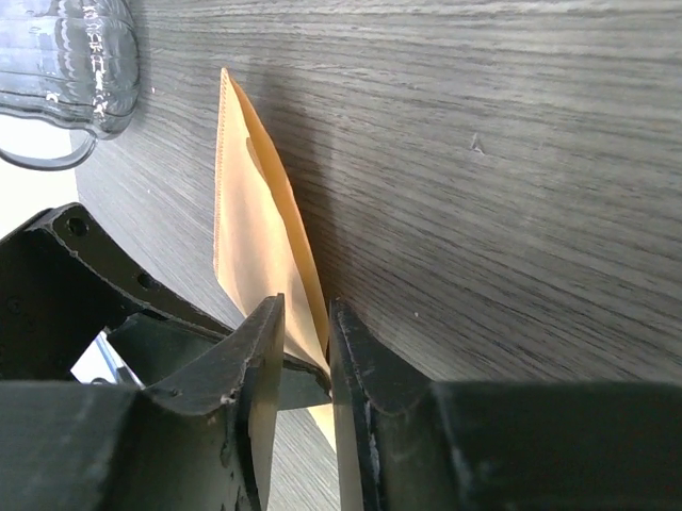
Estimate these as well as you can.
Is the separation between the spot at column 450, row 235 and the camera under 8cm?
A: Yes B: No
B
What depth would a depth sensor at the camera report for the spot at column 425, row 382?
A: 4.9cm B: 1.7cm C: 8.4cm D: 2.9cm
C
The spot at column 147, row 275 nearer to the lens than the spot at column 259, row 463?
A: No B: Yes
A
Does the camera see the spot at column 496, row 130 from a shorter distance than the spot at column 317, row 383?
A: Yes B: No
A
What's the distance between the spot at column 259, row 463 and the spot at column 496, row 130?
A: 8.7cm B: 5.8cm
A
